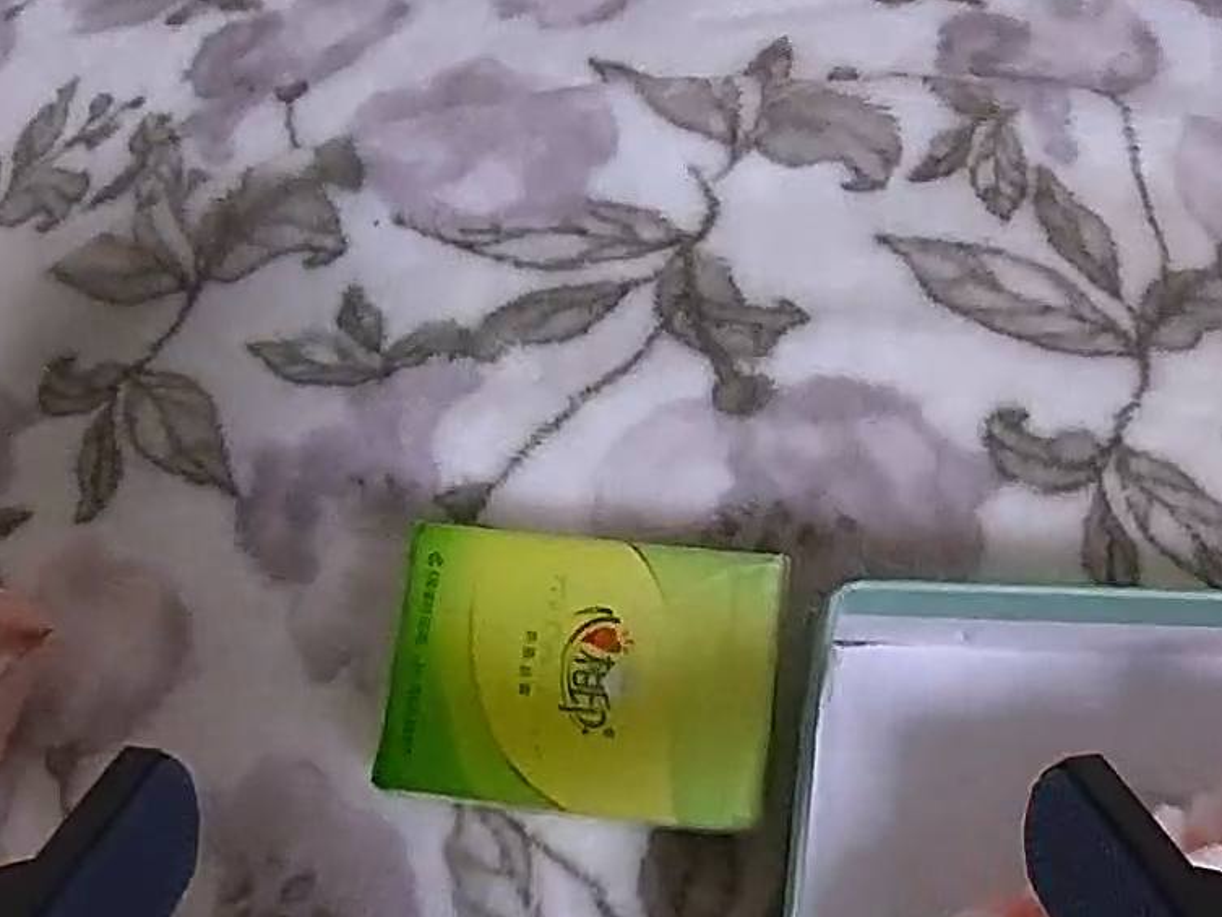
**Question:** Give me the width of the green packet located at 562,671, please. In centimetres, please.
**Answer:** 6.1

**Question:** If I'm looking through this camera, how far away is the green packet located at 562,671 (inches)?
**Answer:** 6.1

